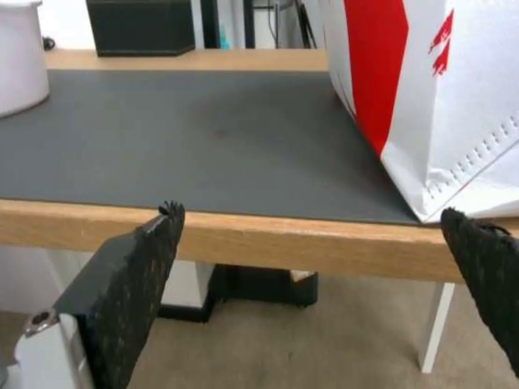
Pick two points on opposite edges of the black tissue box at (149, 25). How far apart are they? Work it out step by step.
Physical span ≈ 22.9 cm
Edge pixels: (92, 26), (193, 25)
Span in pixels = √((193 - 92)² + (26 - 25)²) = 101 px
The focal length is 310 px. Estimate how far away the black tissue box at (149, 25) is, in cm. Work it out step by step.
Depth = focal length · physical span / span in pixels = 310 · 22.9 / 101 = 70.3 cm
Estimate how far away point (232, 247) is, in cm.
22.7
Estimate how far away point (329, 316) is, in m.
1.228
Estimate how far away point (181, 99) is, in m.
0.441
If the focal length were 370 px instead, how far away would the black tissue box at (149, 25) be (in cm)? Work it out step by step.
Depth = focal length · physical span / span in pixels = 370 · 22.9 / 101 = 83.9 cm
